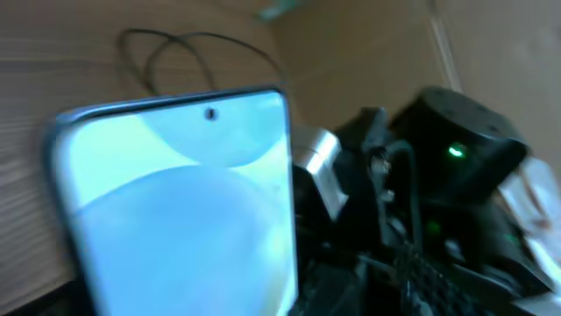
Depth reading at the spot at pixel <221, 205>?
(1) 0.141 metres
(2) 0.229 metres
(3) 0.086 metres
(3) 0.086 metres
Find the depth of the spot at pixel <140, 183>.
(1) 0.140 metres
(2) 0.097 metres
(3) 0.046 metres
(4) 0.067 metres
(4) 0.067 metres
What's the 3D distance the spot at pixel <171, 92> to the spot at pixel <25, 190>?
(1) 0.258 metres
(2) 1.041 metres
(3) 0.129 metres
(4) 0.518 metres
(1) 0.258 metres
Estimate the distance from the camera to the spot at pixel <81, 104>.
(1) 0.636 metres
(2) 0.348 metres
(2) 0.348 metres
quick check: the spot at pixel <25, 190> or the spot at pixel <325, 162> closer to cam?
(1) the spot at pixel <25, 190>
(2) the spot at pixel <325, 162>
(2) the spot at pixel <325, 162>
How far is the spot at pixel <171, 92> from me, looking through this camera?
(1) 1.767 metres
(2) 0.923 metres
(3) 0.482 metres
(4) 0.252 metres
(3) 0.482 metres
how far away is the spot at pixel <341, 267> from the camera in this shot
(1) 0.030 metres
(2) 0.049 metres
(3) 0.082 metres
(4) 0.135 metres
(4) 0.135 metres
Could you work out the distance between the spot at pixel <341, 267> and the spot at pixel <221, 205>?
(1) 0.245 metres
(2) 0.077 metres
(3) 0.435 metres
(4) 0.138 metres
(2) 0.077 metres
